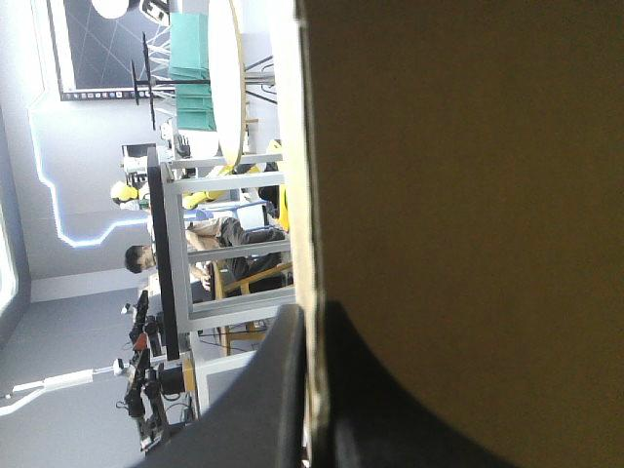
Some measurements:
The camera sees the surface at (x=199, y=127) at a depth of 3.29 m.
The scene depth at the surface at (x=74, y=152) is 4.89 m.
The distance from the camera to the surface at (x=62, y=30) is 4.64 m.
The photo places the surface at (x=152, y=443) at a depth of 1.93 m.
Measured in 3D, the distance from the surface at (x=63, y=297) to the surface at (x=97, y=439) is 2.23 m.
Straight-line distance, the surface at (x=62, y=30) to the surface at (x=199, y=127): 2.39 m.
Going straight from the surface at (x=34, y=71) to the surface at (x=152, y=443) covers 4.05 m.
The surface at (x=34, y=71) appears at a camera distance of 4.64 m.
